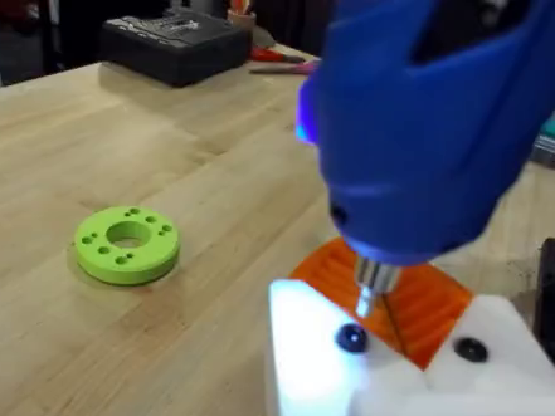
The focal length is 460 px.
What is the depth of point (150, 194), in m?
0.487
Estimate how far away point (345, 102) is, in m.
0.101
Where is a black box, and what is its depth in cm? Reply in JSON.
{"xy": [179, 48], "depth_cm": 69.2}
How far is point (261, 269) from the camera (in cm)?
42.2
